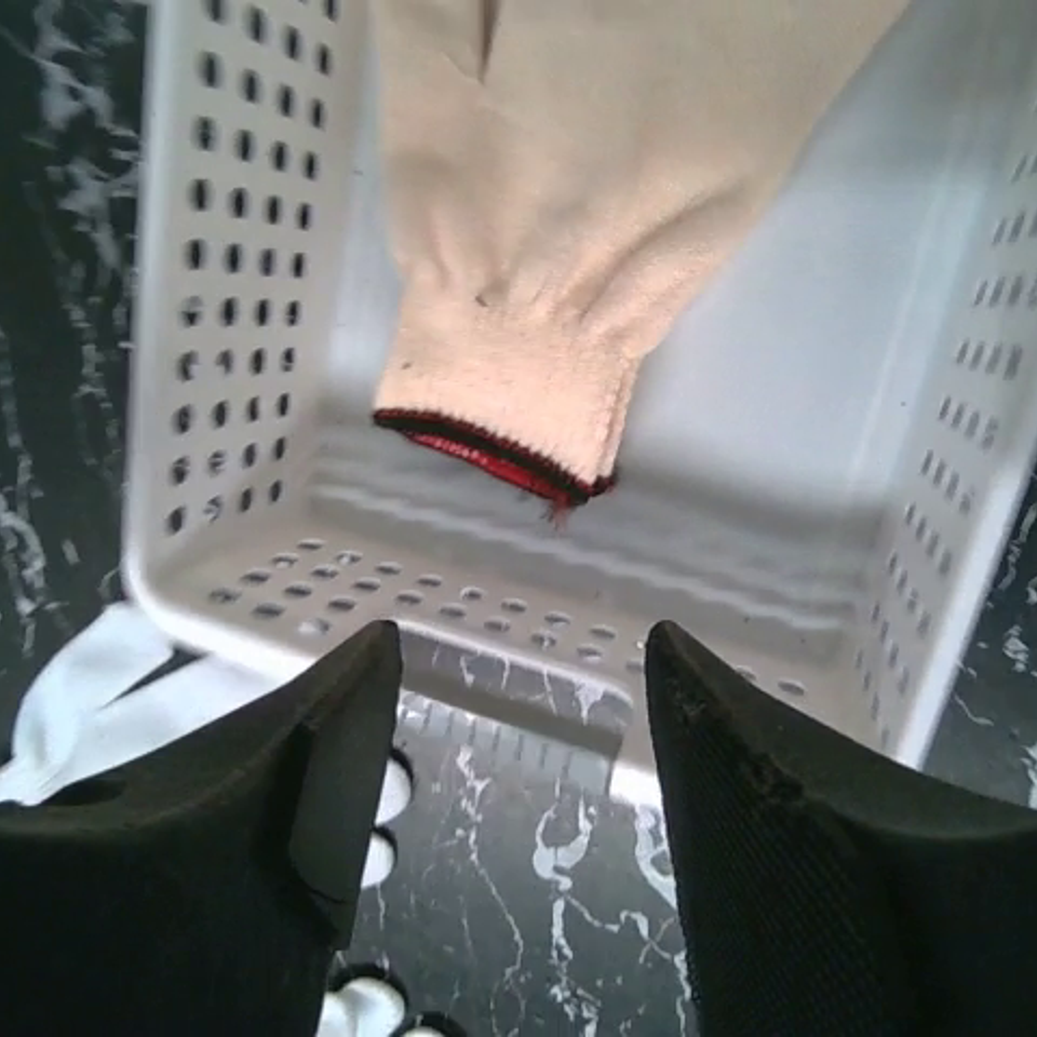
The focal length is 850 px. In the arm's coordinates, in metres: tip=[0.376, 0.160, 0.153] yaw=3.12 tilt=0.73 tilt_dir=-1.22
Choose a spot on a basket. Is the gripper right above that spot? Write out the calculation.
Basket: pixel (841, 415)
Going straight down, the gripper lands at: (656, 514)
Gap right in the picture ≈ 0.053 m
Gap up in the picture ≈ 0.033 m
Picture right, in the arm's axes = (cos(yaw), sin(yaw)) = (cos(3.12), sin(3.12)) = (-1.000, 0.022)
Picture up, in the arm's axes = (-sin(yaw), cos(yaw)) = (-0.022, -1.000)
Move = gap right * picture right + gap up * picture up = 0.053 * (-1.000, 0.022) + 0.033 * (-0.022, -1.000) = (-0.054, -0.032) m
Target = tip + move = (0.376, 0.160) + (-0.054, -0.032) = (0.322, 0.128) m
Distance to move = sqrt((-0.054)^2 + (-0.032)^2) = 0.063 m
Lined up (within 0.02 m)? 0.063 >= 0.02, so no
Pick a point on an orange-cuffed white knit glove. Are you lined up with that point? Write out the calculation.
Orange-cuffed white knit glove: pixel (586, 152)
Going straight down, the gripper lands at: (656, 514)
Gap right in the picture ≈ -0.019 m
Gap up in the picture ≈ 0.106 m
Picture right, in the arm's axes = (cos(yaw), sin(yaw)) = (cos(3.12), sin(3.12)) = (-1.000, 0.022)
Picture up, in the arm's axes = (-sin(yaw), cos(yaw)) = (-0.022, -1.000)
Move = gap right * picture right + gap up * picture up = -0.019 * (-1.000, 0.022) + 0.106 * (-0.022, -1.000) = (0.017, -0.106) m
Target = tip + move = (0.376, 0.160) + (0.017, -0.106) = (0.393, 0.054) m
Distance to move = sqrt(0.017^2 + (-0.106)^2) = 0.107 m
Lined up (within 0.02 m)? 0.107 >= 0.02, so no
